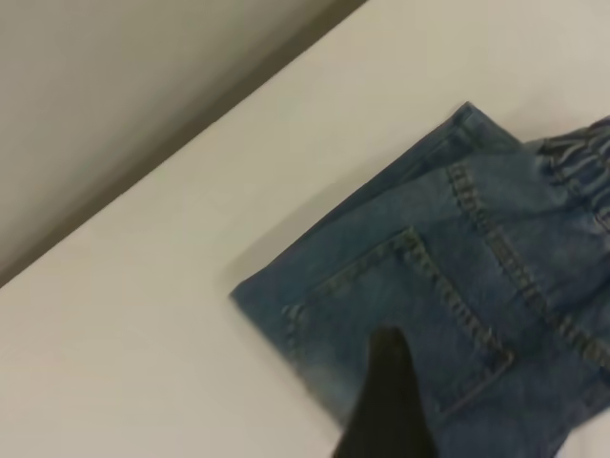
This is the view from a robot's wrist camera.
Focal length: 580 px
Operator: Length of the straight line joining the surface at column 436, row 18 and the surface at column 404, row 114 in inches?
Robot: 3.3
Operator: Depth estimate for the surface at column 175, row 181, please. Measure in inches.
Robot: 17.7
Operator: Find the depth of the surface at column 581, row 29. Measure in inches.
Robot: 17.5
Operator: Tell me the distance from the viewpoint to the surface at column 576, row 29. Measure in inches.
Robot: 17.5
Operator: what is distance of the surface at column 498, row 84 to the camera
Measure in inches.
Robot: 17.2
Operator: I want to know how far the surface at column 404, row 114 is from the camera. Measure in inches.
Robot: 17.3
